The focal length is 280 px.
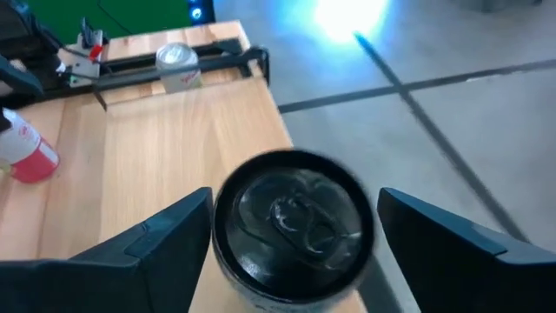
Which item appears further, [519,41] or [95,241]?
[519,41]

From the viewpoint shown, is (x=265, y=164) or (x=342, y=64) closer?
(x=265, y=164)

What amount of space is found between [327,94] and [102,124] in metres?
1.487

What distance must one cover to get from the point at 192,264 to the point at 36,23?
1.905ft

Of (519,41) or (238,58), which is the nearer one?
(238,58)

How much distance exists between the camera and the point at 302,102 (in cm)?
176.9

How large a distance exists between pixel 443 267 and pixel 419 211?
16mm

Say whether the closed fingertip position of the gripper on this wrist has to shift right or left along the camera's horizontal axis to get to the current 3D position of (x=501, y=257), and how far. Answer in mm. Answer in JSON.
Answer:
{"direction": "right", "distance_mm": 37}

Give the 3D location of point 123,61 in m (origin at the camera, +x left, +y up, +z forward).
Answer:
(0.326, 0.199, 0.599)

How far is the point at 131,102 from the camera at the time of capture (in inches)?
13.67

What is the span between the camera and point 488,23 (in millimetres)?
2340

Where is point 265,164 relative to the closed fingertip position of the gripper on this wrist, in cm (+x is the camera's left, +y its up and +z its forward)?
(1.5, 1.4, 0.8)

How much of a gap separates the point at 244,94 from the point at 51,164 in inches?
13.37

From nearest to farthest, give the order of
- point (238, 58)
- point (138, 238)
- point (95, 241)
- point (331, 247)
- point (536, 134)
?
1. point (138, 238)
2. point (331, 247)
3. point (95, 241)
4. point (238, 58)
5. point (536, 134)

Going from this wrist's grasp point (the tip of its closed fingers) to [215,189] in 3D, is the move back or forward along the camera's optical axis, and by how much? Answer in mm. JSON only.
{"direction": "forward", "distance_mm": 168}

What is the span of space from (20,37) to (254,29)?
199.8 cm

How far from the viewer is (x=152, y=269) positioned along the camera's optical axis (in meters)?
0.062

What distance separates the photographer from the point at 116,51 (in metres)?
0.641

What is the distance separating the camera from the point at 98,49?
2.002ft

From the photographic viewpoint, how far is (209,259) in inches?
9.40

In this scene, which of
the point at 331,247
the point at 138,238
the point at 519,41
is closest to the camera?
the point at 138,238

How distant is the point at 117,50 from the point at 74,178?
0.341 metres

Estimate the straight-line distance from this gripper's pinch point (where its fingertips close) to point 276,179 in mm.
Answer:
16

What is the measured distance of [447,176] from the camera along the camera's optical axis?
1.453 meters

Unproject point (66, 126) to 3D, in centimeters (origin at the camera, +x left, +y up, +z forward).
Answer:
(38.5, 5.1, 51.3)

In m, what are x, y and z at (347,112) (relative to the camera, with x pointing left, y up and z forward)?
(-0.428, 0.253, 1.715)

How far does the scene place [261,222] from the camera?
10.7 centimetres
